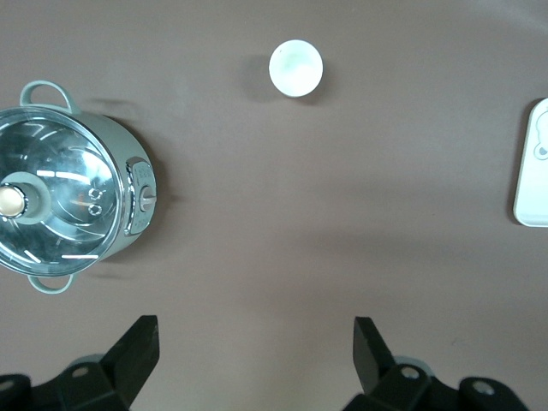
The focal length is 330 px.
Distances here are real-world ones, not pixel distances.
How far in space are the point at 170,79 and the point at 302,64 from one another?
0.22 meters

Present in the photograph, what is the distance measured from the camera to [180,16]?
0.54 m

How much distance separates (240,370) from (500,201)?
58.1 cm

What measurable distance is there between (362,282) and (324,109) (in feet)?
1.06

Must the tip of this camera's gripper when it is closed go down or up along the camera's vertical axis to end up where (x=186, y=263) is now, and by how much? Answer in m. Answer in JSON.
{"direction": "down", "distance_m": 0.038}

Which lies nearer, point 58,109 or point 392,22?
point 58,109

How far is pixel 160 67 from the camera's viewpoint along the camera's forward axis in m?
0.56

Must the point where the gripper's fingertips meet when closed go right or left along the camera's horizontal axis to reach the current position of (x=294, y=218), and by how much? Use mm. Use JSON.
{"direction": "right", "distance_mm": 43}

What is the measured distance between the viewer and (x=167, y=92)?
0.56 m

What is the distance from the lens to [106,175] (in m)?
0.51

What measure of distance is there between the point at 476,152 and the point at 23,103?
71.5 cm

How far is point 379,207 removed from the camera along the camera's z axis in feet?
1.95

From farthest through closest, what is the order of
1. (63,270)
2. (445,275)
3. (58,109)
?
1. (445,275)
2. (63,270)
3. (58,109)

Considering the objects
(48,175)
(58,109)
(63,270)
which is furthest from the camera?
(48,175)

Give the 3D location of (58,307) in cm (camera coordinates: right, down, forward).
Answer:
(-42.2, 19.1, 63.7)

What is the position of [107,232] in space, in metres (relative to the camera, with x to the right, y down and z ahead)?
(-0.253, 0.035, 0.493)

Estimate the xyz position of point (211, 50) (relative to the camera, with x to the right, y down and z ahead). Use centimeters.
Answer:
(-11.0, -26.6, 55.2)

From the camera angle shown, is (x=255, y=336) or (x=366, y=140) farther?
(x=255, y=336)

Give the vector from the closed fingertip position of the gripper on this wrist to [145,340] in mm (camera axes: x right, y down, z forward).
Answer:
(-44, -8, -27)

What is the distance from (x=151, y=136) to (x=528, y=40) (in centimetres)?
65.1

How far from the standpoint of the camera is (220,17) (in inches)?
21.35

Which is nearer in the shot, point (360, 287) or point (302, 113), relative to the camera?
point (302, 113)

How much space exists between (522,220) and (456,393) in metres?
0.61

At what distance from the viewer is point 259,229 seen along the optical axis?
0.60 metres

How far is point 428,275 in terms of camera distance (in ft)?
2.01

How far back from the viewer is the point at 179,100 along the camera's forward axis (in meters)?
0.57

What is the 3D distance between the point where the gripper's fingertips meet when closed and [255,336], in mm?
510
